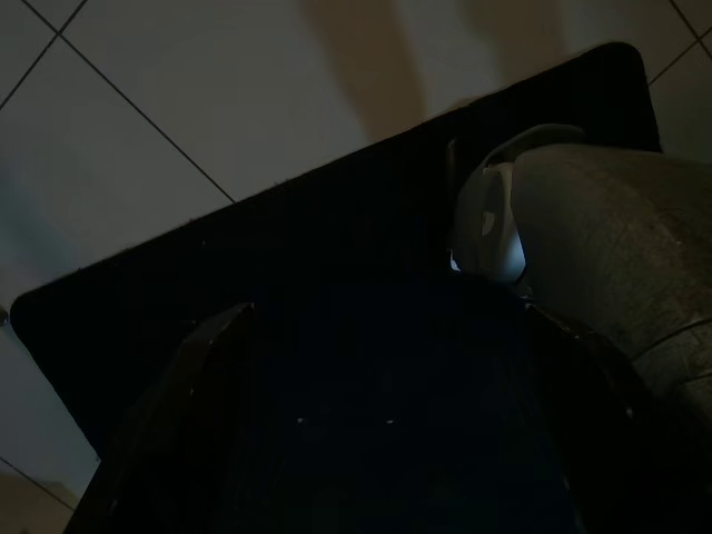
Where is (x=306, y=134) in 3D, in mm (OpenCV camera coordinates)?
(-58, -164, 543)

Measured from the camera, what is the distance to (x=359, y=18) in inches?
20.04

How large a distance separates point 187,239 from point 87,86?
211 mm

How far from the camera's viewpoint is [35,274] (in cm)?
58.5

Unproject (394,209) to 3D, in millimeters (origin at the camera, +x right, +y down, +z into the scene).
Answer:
(51, -77, 579)

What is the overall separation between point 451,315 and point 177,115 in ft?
1.41

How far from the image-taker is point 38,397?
2.086ft

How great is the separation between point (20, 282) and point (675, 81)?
0.86 metres

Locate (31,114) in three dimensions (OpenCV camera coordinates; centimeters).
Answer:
(-38.4, -18.6, 53.5)

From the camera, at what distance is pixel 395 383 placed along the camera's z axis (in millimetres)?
635

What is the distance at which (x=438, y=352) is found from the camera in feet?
2.05

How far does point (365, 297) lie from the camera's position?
0.60m

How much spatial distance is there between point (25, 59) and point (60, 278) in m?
0.26

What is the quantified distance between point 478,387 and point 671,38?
0.50 metres

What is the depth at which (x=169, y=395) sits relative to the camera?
7.2 centimetres

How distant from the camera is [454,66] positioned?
0.54 m

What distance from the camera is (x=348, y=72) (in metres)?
0.53

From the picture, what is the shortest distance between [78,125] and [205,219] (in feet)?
0.60
